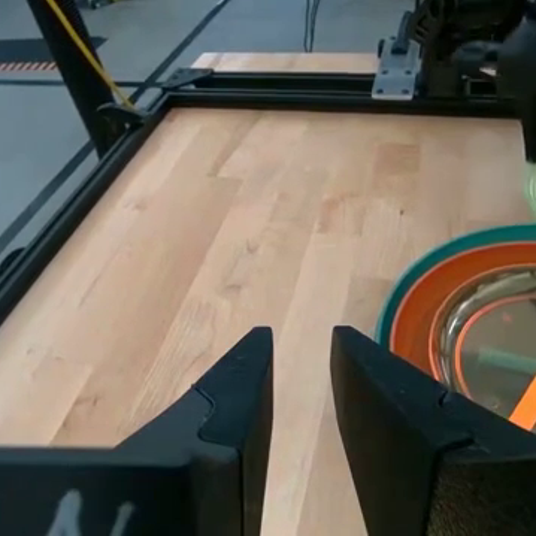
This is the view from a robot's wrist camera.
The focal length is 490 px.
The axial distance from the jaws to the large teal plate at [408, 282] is 9.6 in.
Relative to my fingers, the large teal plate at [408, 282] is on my right.
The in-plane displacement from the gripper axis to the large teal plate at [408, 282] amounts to 4.1 in to the right and 3.0 in down.
